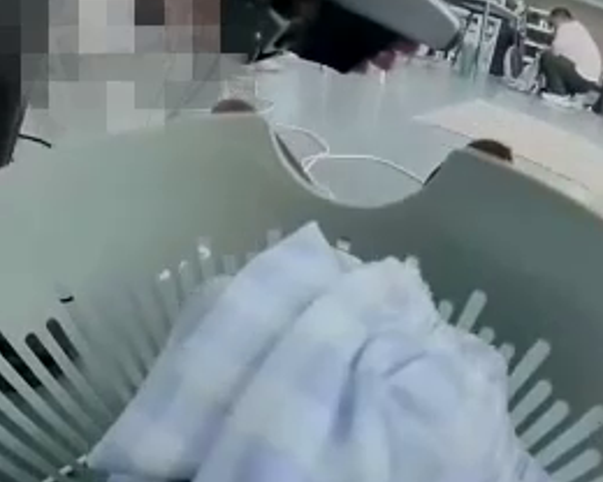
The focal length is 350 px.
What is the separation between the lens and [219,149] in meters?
0.178

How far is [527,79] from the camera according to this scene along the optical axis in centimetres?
311.2

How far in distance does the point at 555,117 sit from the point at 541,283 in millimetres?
2741

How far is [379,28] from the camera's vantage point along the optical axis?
22.1 centimetres

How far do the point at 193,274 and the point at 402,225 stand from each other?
0.121m

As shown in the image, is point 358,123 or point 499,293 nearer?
point 499,293

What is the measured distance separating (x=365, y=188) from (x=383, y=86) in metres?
1.394

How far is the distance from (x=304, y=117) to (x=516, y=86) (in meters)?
2.976

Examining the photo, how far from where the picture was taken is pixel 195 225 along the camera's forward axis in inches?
7.66

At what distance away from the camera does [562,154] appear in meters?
1.334

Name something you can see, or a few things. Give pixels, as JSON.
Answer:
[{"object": "cloth", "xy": [316, 450]}]

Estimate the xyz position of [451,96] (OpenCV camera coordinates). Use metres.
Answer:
(0.841, -0.880, 2.003)

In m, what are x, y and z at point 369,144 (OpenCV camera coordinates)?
(0.200, -0.293, 1.079)

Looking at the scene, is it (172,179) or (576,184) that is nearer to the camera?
(172,179)

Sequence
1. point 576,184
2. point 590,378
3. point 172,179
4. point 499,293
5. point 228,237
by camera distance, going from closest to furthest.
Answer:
point 590,378
point 499,293
point 172,179
point 228,237
point 576,184

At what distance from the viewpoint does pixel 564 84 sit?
2.848m

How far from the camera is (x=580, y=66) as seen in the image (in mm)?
2707

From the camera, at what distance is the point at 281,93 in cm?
163.1
